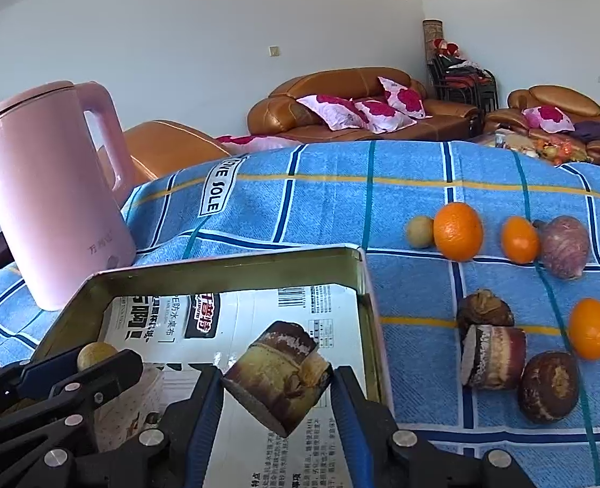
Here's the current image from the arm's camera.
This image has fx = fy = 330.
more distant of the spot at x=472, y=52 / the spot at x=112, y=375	spot at x=472, y=52
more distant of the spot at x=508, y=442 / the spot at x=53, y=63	spot at x=53, y=63
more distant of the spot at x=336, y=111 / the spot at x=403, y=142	spot at x=336, y=111
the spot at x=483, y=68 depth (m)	3.10
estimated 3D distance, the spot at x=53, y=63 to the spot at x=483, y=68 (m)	4.17
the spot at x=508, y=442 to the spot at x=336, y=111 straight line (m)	2.19
